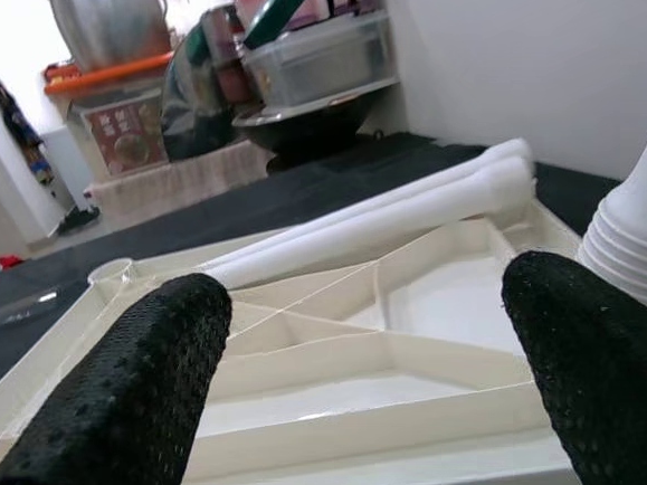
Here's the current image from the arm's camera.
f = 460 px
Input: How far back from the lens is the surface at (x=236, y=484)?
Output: Maybe 19.1 centimeters.
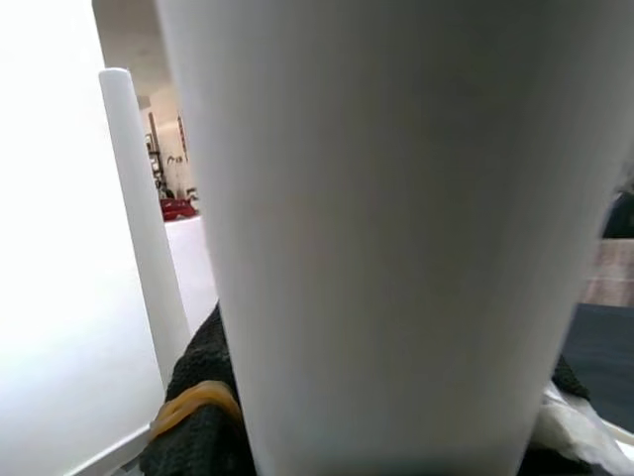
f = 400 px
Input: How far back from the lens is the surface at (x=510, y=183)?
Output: Maybe 4.4 centimeters.
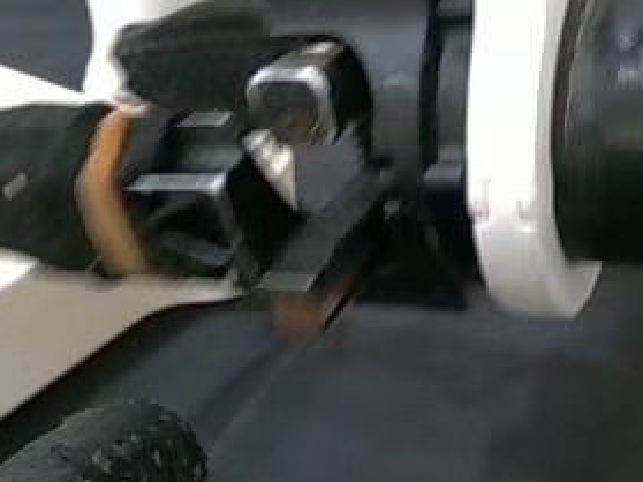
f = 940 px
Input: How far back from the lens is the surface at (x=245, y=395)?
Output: Maybe 27.2 centimeters.
